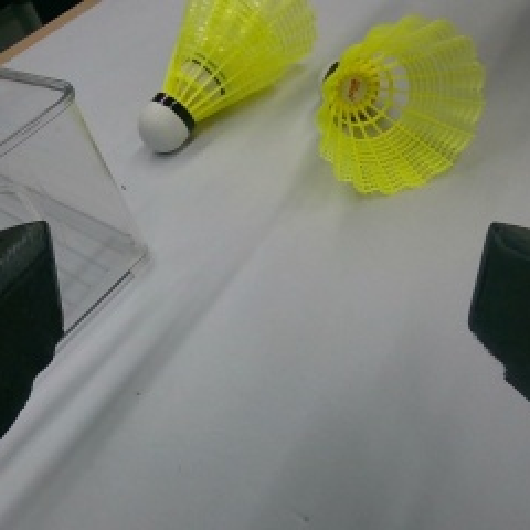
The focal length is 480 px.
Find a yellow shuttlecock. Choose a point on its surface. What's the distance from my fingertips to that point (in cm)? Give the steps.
Where the fingertips would meet: pixel (255, 244), depth ≈ 10.8 cm
Yellow shuttlecock: pixel (400, 109), depth ≈ 21.3 cm
Forward = object depth - fingertip depth = 21.3 - 10.8 = 10.5 cm
Right of the fingertips ≈ 6.9 cm
Down from the fingertips ≈ -6.5 cm
Distance = √(forward² + right² + down²) = √(10.5² + 6.9² + (-6.5)²) = 14.1 cm
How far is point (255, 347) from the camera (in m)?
0.166
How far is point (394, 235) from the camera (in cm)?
18.6
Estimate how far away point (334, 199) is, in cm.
20.8
